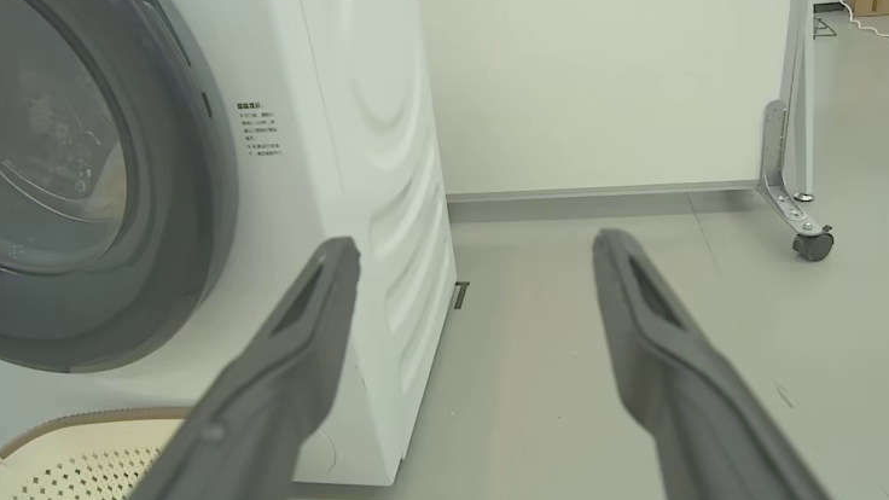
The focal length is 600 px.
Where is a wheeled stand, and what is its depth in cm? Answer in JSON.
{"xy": [811, 243], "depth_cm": 97.2}
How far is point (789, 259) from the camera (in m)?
1.001
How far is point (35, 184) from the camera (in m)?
0.583
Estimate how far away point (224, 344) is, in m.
0.567
